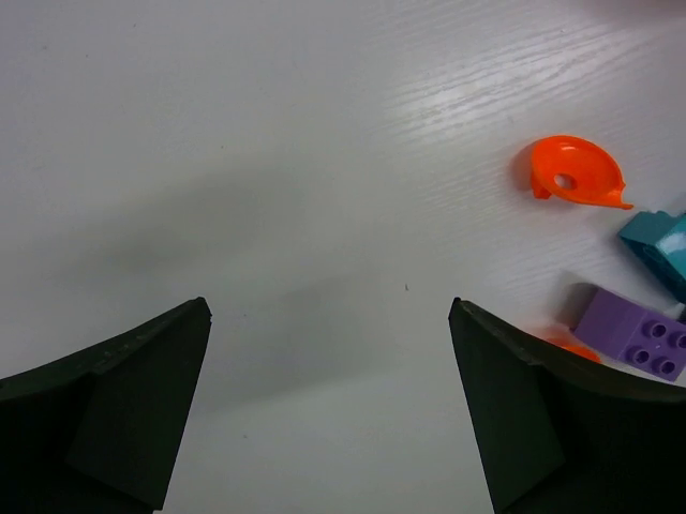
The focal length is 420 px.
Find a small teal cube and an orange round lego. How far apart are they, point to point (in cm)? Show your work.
Small teal cube: at (656, 235), depth: about 22.0 cm
Orange round lego: at (572, 170), depth: about 22.7 cm
Gap in the image plane: about 5.4 cm
Depth gap = 22.7 - 22.0 = 0.7 cm
Straight-line distance = sqrt(gap in the image plane^2 + depth gap^2) = sqrt(5.4^2 + 0.7^2) = 5.4 cm
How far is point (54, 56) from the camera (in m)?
0.22
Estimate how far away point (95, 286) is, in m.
0.25
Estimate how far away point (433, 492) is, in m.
0.29
